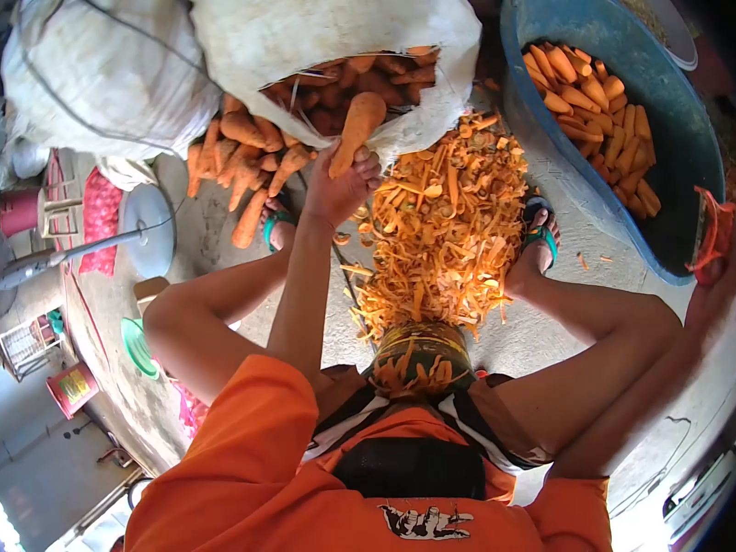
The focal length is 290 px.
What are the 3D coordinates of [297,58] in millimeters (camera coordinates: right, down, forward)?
(-111, -374, 372)

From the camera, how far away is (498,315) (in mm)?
723

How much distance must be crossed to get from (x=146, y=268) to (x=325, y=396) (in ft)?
3.58

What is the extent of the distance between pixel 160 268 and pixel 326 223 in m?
0.94

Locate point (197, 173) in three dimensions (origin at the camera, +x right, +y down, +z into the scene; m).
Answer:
(-0.528, -0.324, 0.733)

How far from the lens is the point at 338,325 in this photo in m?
0.83

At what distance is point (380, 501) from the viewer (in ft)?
0.71

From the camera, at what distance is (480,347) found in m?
0.76

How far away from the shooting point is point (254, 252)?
822mm

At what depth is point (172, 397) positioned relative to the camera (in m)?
1.27

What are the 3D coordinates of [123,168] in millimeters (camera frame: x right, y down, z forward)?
(-903, -410, 710)

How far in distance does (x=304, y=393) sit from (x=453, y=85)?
0.60 m

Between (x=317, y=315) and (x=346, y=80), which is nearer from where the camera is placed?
(x=317, y=315)

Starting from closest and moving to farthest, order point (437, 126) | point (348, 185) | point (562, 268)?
1. point (348, 185)
2. point (437, 126)
3. point (562, 268)

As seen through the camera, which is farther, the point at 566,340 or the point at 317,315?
the point at 566,340

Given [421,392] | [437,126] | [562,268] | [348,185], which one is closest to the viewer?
[348,185]

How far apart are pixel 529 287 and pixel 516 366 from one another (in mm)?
322

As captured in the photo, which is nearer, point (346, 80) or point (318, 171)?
point (318, 171)

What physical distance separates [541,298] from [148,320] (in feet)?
2.34

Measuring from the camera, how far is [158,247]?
3.002ft

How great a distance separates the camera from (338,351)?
33.92 inches

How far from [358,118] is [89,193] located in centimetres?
123.3

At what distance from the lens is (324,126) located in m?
0.60
